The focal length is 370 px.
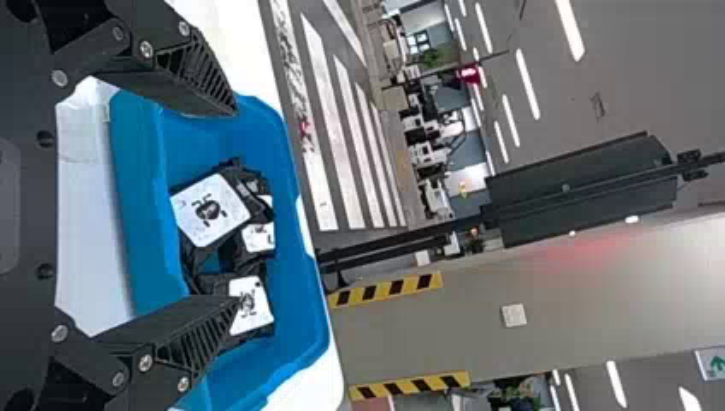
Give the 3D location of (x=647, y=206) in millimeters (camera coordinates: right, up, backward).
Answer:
(1186, -11, -1566)

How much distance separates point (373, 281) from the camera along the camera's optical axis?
8.567 feet

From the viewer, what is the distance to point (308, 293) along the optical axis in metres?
0.48

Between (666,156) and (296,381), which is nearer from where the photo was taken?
(296,381)

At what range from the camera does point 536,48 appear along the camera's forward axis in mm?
5359

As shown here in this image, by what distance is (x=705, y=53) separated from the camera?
2.37m

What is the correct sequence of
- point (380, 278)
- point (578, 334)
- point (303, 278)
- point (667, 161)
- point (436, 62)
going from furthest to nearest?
point (436, 62) → point (380, 278) → point (578, 334) → point (667, 161) → point (303, 278)

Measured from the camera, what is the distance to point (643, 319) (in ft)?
6.81

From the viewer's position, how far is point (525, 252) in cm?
226.5

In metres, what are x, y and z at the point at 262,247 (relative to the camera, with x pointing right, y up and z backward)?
(-0.125, -0.052, -0.439)

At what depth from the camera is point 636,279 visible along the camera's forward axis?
2089 mm

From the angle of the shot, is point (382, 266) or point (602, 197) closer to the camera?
point (602, 197)

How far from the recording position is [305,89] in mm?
3210

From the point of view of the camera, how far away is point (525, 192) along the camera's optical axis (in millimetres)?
1628

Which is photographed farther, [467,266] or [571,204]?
[467,266]

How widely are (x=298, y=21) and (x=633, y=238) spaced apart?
317.1cm

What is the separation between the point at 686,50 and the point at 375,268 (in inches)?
121.03

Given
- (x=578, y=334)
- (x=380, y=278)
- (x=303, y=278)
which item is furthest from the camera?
(x=380, y=278)

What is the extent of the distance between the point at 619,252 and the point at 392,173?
15.688 ft

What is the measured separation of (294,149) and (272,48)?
77.7 cm

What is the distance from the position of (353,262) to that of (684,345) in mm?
1950

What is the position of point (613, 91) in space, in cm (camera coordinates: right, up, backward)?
(239.4, 109.8, -360.2)

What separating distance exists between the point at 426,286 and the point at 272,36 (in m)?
2.14
